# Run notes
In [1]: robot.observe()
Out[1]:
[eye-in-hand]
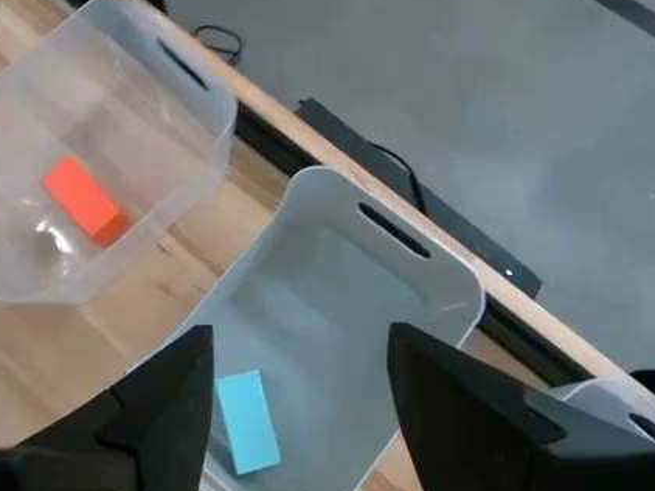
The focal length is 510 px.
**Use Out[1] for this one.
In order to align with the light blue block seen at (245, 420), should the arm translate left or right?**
That's left.

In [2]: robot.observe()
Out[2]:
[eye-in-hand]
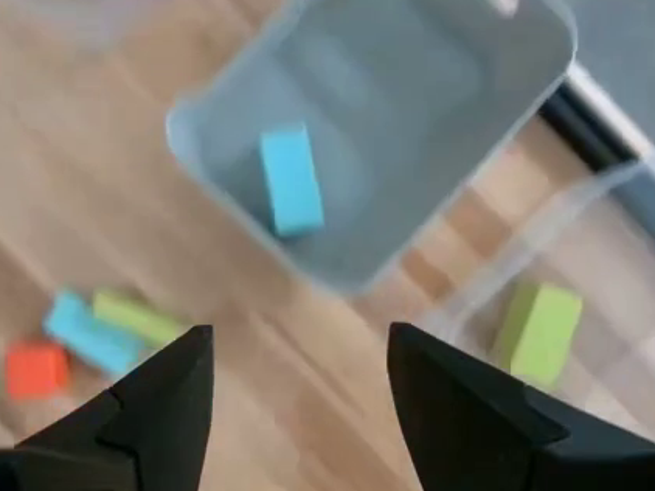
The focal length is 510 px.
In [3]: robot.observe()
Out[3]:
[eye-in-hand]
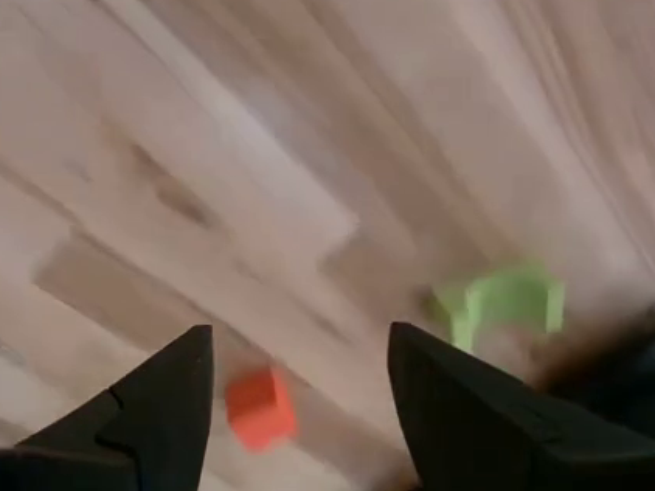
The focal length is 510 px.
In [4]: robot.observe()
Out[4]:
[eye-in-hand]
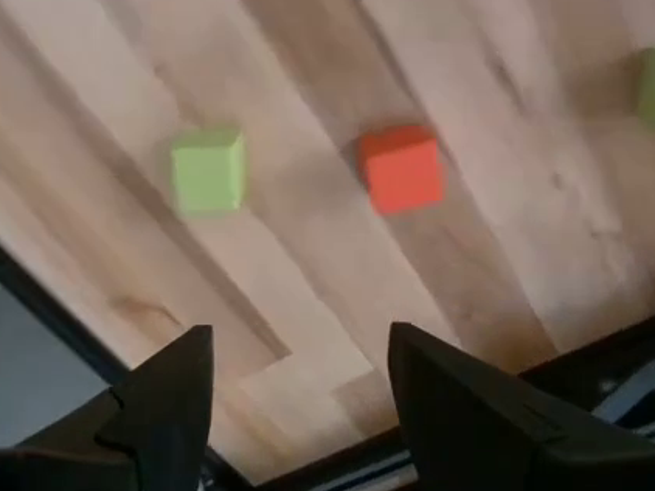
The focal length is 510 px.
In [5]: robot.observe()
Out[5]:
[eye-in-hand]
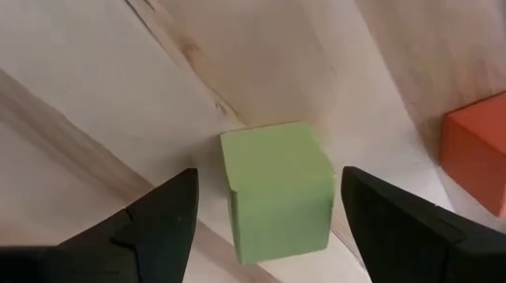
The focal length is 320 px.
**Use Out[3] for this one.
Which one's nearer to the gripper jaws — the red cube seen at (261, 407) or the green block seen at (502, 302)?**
It's the red cube that's closer.

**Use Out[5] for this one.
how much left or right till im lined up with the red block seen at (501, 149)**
0.070m to the right to line up with the red block seen at (501, 149).

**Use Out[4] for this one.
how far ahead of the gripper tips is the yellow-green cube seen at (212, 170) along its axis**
0.125m from the fingertips.

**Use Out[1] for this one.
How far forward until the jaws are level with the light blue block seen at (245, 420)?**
Approximately 0.173m.

